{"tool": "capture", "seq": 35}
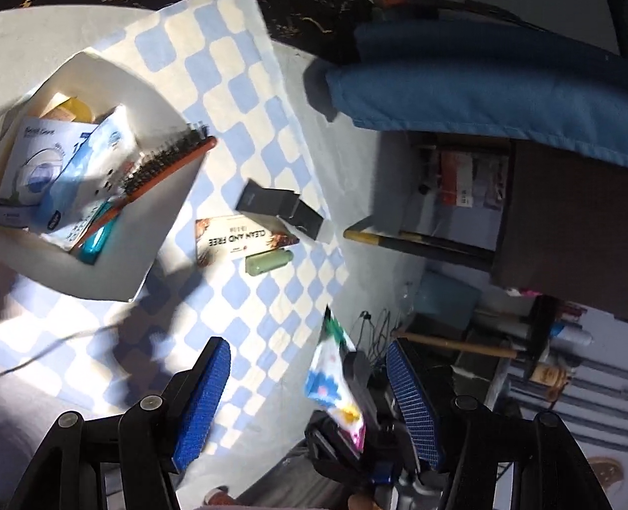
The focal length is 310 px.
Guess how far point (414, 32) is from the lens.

around 44.3 cm

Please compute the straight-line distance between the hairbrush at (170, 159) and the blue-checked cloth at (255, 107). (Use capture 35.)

around 27.7 cm

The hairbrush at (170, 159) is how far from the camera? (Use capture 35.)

around 23.9 cm

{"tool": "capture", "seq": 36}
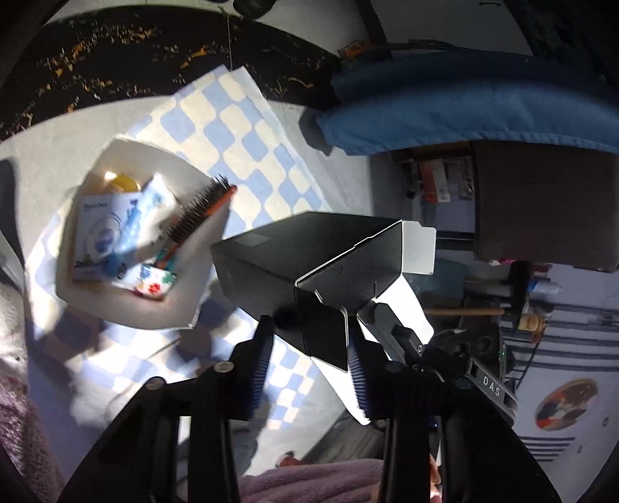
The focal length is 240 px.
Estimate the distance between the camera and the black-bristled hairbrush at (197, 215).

around 24.1 cm

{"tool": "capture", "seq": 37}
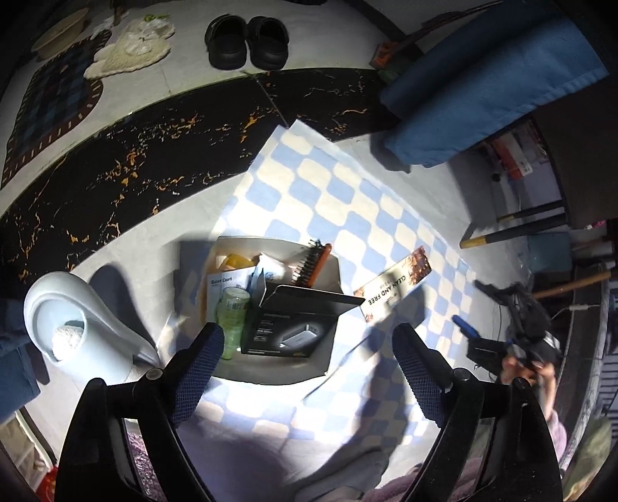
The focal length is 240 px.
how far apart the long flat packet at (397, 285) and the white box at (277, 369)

around 34.2 cm

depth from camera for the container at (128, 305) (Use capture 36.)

around 22.3 cm

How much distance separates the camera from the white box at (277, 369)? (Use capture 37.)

around 29.8 cm

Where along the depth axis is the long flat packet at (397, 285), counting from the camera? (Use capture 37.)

around 51.6 cm

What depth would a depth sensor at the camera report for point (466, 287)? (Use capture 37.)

around 63.8 cm

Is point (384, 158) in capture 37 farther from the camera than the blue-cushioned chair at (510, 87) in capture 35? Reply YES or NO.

YES

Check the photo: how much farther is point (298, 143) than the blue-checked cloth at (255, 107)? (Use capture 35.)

around 10.8 cm

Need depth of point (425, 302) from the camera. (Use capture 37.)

around 55.5 cm

